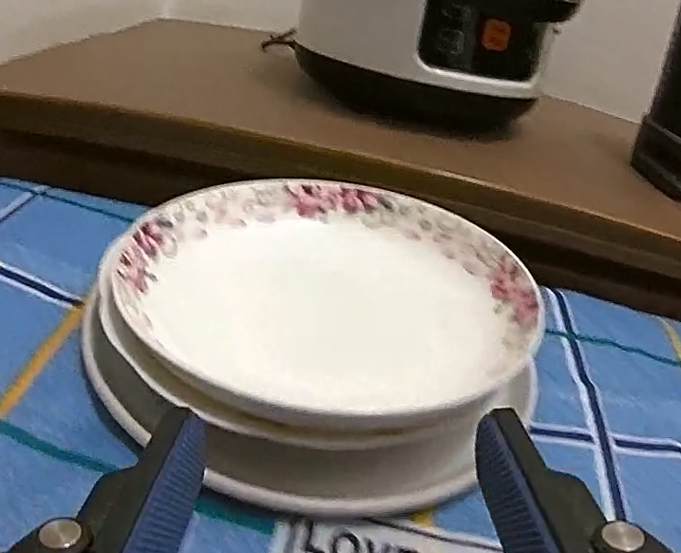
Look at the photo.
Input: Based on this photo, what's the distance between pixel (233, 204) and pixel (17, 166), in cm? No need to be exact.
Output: Close to 22 centimetres.
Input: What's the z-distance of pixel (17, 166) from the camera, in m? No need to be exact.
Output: Its depth is about 0.39 metres.
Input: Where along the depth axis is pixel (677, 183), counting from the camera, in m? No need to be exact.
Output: Somewhere near 0.41 metres.
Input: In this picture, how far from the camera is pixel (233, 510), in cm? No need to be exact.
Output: It's roughly 18 centimetres from the lens.
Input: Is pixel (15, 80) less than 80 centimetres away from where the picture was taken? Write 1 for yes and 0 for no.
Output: 1
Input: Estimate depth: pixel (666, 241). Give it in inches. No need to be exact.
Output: 14 inches from the camera.
